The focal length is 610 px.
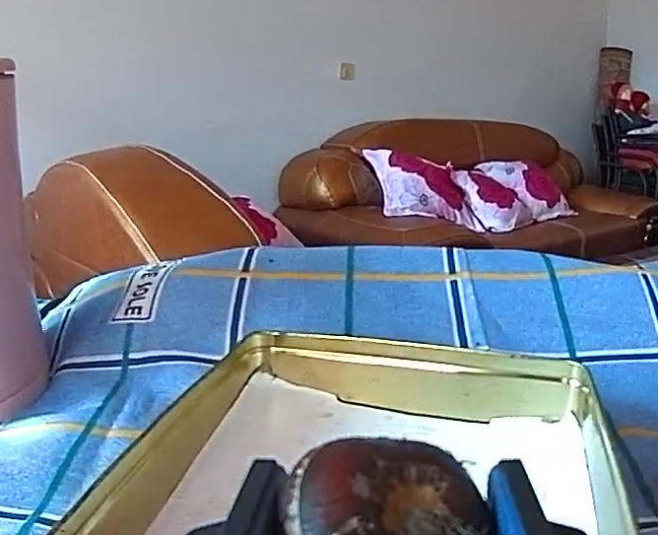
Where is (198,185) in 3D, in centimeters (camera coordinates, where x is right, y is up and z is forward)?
(-30.0, 18.9, 135.6)

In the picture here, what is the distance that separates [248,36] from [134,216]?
1.618 metres

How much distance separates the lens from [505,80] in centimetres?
354.9

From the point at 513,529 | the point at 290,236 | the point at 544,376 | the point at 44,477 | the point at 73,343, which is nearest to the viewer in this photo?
the point at 513,529

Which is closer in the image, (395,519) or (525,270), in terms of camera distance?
(395,519)

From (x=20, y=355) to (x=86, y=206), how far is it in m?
1.098

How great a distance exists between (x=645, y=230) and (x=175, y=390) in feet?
10.843

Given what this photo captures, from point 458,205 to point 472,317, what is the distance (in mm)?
2178

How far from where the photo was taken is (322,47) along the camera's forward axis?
109.85 inches

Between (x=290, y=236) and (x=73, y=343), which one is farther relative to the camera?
(x=290, y=236)

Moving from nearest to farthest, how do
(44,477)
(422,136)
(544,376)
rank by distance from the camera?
(44,477) < (544,376) < (422,136)

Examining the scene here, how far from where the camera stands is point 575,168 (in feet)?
11.724

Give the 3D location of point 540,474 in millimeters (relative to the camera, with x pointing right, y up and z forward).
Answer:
(105, -103, 277)

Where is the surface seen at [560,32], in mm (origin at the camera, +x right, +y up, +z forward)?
(1582, 1694, 3791)

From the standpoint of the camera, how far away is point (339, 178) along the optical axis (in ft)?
8.477

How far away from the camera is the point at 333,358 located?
0.343m

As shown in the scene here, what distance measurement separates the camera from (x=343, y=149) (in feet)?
9.087

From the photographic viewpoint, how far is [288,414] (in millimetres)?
329

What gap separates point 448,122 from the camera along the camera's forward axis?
10.184ft

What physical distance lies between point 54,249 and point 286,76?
150.5cm

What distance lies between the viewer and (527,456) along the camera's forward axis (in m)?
0.294

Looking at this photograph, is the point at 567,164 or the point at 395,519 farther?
the point at 567,164

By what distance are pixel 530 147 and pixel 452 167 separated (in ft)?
2.489
